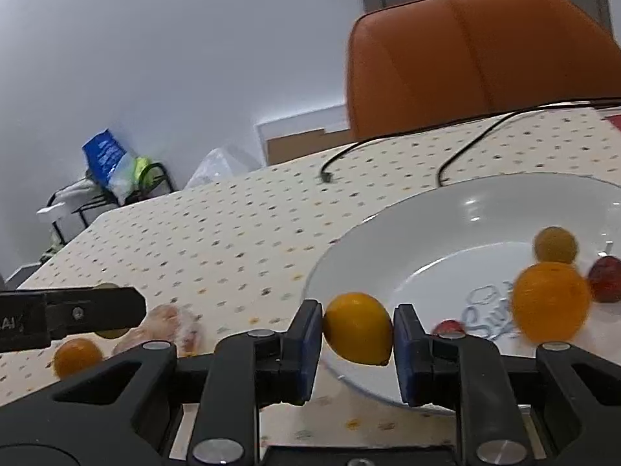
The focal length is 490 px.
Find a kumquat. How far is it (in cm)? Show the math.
Position in the image: (358, 336)
Edges: (358, 292), (358, 363)
Apparent span = 363 − 292 = 71 px
Real span ≈ 2.0 cm
Depth = focal length × real span ÷ apparent span = 490 × 2.0 ÷ 71 = 13.8 cm
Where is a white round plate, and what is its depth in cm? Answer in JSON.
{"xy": [413, 236], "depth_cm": 32.1}
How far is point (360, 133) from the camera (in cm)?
62.9
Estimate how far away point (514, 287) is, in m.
0.225
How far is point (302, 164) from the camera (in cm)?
59.6
